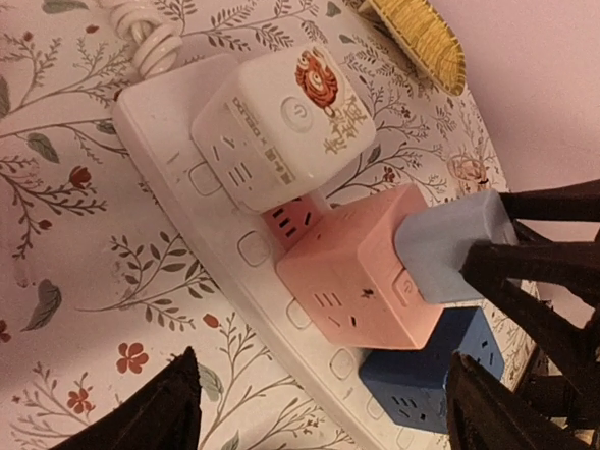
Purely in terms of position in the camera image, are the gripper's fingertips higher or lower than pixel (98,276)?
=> lower
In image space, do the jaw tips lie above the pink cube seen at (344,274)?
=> no
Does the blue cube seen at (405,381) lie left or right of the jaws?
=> right
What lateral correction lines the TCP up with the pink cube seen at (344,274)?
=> 0.8cm to the right
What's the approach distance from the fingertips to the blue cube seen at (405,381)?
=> approx. 4.3cm
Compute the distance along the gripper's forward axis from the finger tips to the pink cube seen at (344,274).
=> approx. 5.0cm
